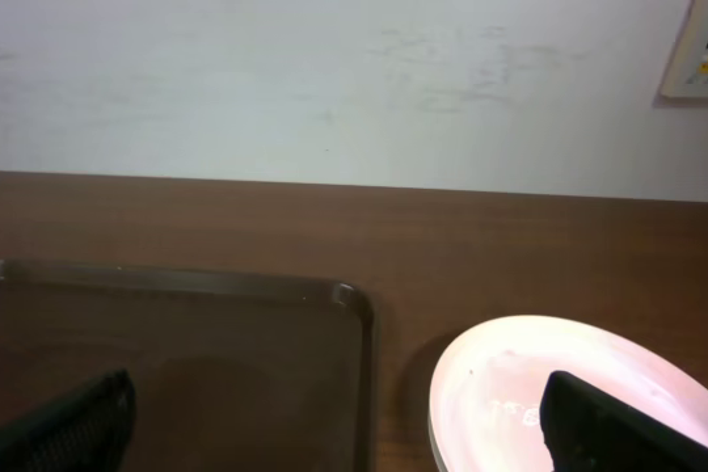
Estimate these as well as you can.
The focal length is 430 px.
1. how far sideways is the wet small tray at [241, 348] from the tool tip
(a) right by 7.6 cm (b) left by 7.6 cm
(b)
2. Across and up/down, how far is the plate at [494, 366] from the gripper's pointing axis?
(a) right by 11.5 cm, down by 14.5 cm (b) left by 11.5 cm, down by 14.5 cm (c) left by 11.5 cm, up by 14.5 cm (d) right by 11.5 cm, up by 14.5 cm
(a)
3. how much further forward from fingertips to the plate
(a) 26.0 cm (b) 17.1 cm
(b)
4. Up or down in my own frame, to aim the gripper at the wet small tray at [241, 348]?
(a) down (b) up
(a)
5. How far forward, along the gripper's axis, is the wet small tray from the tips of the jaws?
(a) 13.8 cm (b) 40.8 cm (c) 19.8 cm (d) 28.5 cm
(c)
